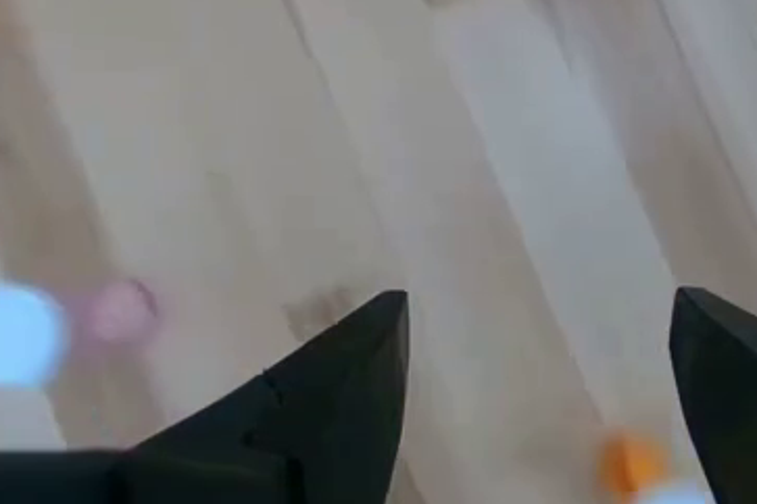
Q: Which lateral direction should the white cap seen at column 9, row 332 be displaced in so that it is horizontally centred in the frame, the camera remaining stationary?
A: Right
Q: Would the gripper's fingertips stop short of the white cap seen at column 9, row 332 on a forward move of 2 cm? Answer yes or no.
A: Yes
